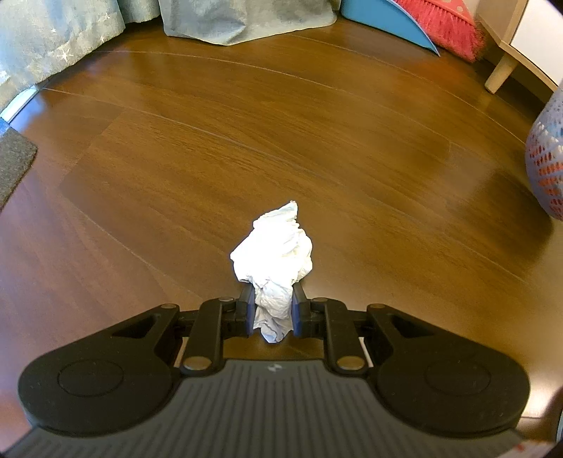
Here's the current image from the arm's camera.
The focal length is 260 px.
(1) If I'm looking through this camera, how far away is the spot near column 390, row 20? In inches, please.
Solution: About 14.5 in.
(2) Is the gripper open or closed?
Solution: The gripper's fingers are nearly closed, with only a narrow gap between them.
(3) How far is the crumpled white tissue near column 274, row 252 located from the surface at column 243, row 246? In inches, please.
Solution: Best guess: 0.7 in.
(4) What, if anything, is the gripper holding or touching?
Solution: The gripper appears to be holding a crumpled white tissue between its fingertips.
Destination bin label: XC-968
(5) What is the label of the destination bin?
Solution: The destination bin is labelled XC-968.
(6) In this image, is the surface at column 415, row 346 over 2 in away from the camera?
Solution: yes
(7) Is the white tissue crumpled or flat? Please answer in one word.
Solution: Crumpled
(8) delta depth the surface at column 475, row 147 vs the crumpled white tissue near column 274, row 252? In inches, please.
Solution: 4.7 in more distance.
